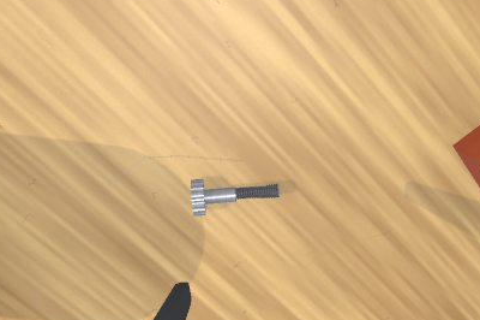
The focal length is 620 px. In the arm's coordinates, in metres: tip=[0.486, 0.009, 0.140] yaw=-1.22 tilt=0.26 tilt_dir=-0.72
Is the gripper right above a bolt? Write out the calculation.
Bolt: at (227, 195)
Going straight down, the gripper lands at: (298, 153)
Offset right in the image ≈ -0.031 m
Offset up in the image ≈ -0.011 m
Image right, in the arm's axes = (cos(yaw), sin(yaw)) = (cos(-1.22), sin(-1.22)) = (0.344, -0.939)
Image up, in the arm's axes = (-sin(yaw), cos(yaw)) = (0.939, 0.344)
Move = offset right × image right + offset up × image up = -0.031 × (0.344, -0.939) + (-0.011) × (0.939, 0.344) = (-0.021, 0.025) m
Target = tip + move = (0.486, 0.009) + (-0.021, 0.025) = (0.465, 0.034) m
Distance to move = √((-0.021)² + 0.025²) = 0.033 m
Lined up (within 0.02 m)? 0.033 ≥ 0.02, so no
